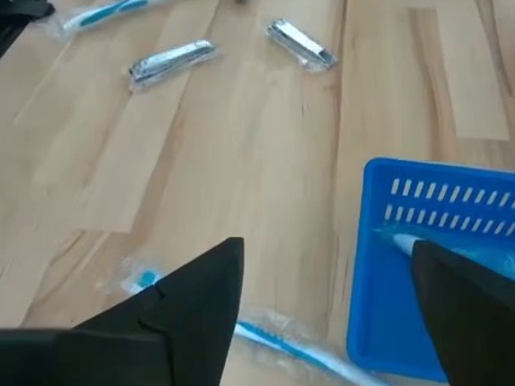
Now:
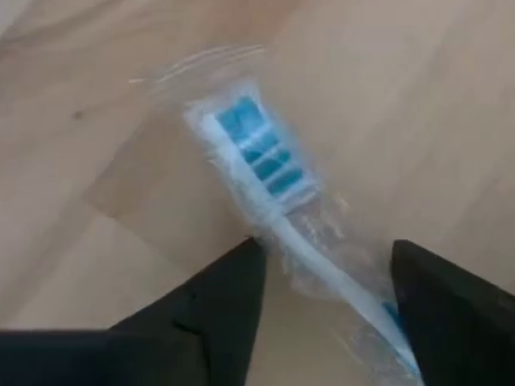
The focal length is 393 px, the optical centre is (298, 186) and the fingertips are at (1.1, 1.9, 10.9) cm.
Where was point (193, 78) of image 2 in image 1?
[120, 273]
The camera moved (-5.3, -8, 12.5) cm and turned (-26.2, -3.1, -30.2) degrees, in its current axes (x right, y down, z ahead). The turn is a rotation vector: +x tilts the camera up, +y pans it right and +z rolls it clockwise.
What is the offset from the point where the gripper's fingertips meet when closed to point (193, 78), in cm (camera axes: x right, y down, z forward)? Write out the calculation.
Match in image 1: (120, 273)
Lens distortion: small
Without the rotation = (120, 273) rotated by (26.2, 3.1, 30.2) degrees = (163, -2)
Shift in y = -2 - 78 = -80 px
Pixels from centre = -2 - 186 = -188 px
Depth = (focal length · move down - pixels from centre · move ahead) / shift = (393 · (-8) - (-188) · 12.5) / (-80) = (-3144 - (-2350)) / (-80) = -794 / (-80) = 9.9 cm
Right of the camera = (x - centre x) · depth / focal length = (193 - 298) · 9.9 / 393 = -2.6 cm
Down from the camera = (y - centre y) · depth / focal length = (78 - 186) · 9.9 / 393 = -2.7 cm
Offset = (right, down, depth) - fingertips = (-2.6, -2.7, 9.9) - (1.1, 1.9, 10.9) = (-3.7, -4.6, -1.0) cm
Between the fingers? no
